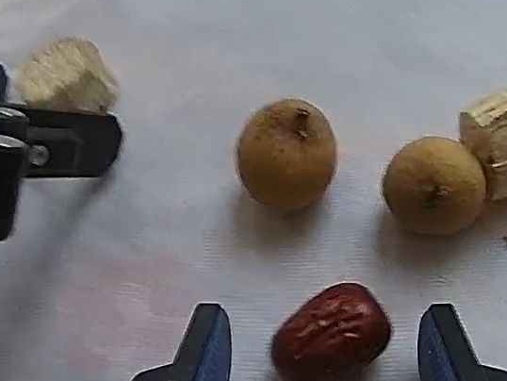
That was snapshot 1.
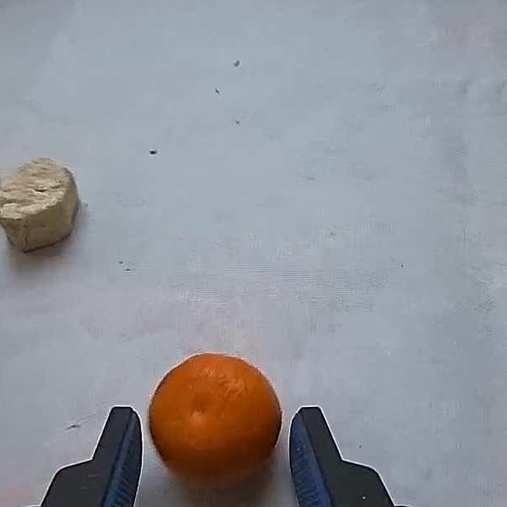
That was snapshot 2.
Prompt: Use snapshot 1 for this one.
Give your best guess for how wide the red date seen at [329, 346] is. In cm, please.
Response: Approximately 1.9 cm.

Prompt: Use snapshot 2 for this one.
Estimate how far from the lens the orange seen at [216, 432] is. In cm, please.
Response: Its depth is about 10.9 cm.

